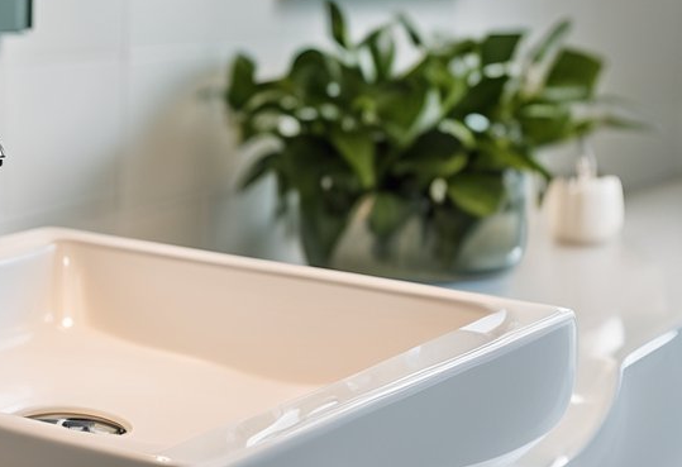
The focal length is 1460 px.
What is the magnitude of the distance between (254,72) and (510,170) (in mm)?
299

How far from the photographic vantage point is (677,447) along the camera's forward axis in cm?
147

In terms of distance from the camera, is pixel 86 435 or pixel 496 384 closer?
pixel 86 435

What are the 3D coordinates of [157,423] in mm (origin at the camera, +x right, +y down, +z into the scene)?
(-134, 139, 1063)

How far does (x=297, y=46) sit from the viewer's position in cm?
176

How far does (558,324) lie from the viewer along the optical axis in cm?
105

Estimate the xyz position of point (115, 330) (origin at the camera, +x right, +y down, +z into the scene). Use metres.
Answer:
(-0.19, 0.08, 1.25)

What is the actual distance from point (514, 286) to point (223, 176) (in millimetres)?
347

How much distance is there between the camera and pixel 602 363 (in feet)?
4.36

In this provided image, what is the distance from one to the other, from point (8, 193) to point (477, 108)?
515mm

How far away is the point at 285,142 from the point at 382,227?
140 mm

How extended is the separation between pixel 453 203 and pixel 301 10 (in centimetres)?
34

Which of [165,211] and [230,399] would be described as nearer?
[230,399]

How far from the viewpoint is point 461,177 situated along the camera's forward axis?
1561mm

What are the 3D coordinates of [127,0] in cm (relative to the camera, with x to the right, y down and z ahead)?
(-22, -24, 147)

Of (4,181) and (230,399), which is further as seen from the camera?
(4,181)

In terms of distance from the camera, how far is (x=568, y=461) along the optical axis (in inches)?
45.8

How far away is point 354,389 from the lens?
856 mm

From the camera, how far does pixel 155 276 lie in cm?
122

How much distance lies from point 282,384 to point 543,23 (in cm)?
125

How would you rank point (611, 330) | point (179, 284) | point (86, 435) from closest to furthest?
1. point (86, 435)
2. point (179, 284)
3. point (611, 330)

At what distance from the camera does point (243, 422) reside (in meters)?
0.80

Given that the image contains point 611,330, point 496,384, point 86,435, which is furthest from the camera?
point 611,330
